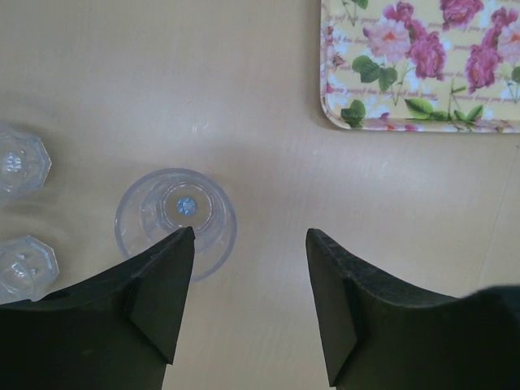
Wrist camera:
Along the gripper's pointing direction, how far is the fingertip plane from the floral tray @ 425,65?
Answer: 0.153 m
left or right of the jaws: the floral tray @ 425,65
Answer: right
